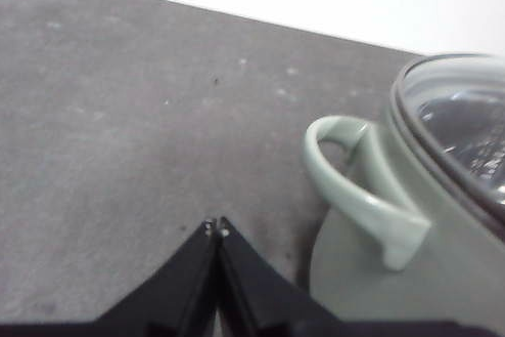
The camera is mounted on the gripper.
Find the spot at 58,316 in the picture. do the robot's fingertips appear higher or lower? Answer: Higher.
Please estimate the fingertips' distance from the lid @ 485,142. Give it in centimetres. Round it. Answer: 22 cm.
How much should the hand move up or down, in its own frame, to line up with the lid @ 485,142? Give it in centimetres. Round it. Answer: 3 cm down.
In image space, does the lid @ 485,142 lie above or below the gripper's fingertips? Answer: Above.
